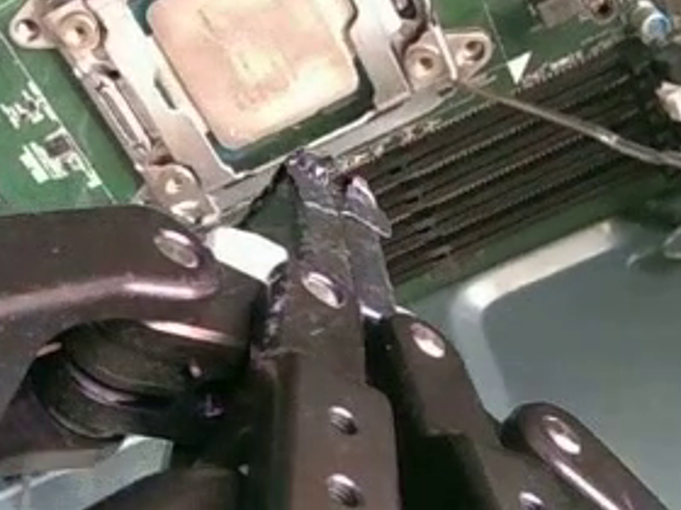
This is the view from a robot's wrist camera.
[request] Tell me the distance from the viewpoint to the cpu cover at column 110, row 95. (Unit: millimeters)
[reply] Estimated at 233 mm.
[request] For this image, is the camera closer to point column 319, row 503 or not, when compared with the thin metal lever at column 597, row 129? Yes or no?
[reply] yes
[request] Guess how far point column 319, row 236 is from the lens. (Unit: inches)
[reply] Approximately 5.4 in.
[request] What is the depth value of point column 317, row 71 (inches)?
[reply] 9.2 in.
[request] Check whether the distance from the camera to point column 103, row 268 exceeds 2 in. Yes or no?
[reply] yes
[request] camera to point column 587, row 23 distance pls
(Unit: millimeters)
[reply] 244 mm from the camera.
